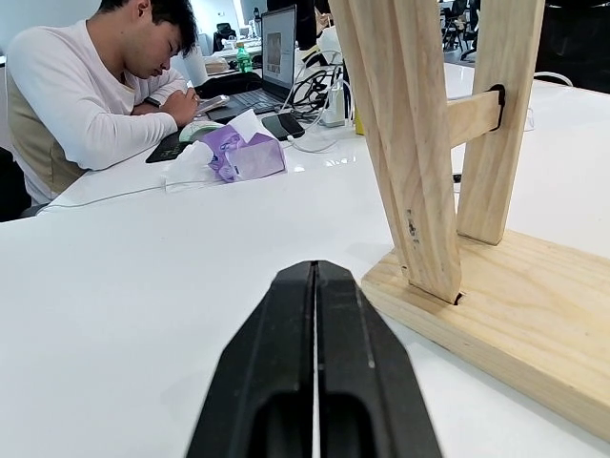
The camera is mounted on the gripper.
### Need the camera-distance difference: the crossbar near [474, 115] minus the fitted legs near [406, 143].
3.2 centimetres.

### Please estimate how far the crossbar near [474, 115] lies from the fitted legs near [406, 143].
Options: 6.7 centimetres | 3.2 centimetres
6.7 centimetres

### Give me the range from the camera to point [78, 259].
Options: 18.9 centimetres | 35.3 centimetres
35.3 centimetres

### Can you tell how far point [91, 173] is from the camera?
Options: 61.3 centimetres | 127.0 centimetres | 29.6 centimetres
61.3 centimetres

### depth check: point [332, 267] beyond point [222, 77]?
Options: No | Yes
No

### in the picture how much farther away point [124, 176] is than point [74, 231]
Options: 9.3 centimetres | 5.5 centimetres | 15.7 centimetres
15.7 centimetres

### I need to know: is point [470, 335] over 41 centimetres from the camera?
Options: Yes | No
No

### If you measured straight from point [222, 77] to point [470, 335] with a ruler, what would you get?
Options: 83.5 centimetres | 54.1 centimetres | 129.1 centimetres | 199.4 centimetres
129.1 centimetres

